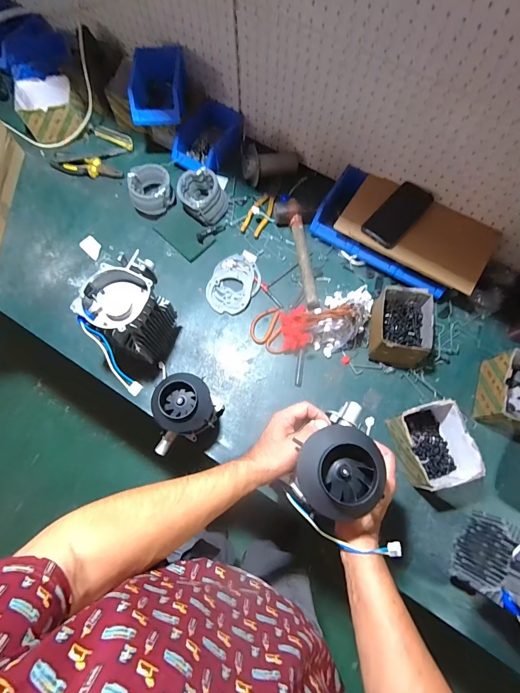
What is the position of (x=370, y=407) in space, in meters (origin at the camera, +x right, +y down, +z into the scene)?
(0.241, 0.133, 0.760)

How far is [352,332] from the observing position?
74.7cm

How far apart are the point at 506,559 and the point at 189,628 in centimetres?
51.9

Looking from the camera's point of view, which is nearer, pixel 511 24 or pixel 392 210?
pixel 511 24

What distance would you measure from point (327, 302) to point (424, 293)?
20.4cm

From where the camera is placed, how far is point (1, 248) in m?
0.872

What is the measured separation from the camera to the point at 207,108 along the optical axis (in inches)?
36.10

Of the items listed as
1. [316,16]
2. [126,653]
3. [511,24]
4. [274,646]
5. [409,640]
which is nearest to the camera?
[126,653]

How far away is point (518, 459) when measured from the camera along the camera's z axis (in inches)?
28.69

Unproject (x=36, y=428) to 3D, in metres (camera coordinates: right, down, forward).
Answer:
(-0.910, 0.336, 1.426)

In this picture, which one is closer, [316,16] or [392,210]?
[316,16]

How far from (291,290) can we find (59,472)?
49.24 inches

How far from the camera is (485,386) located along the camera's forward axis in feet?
2.415

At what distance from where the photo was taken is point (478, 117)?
61.4cm

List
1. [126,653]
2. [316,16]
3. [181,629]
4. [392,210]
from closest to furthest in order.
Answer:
[126,653]
[181,629]
[316,16]
[392,210]

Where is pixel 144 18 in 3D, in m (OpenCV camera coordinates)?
(-0.274, -0.780, 0.832)

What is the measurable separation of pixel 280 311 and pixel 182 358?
0.819 feet

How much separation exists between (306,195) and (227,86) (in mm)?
329

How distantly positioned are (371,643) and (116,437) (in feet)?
4.316

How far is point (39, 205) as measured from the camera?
91.1 cm

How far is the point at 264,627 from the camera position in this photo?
1.047ft

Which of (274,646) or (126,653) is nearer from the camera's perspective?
(126,653)

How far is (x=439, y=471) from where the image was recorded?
70.0 centimetres
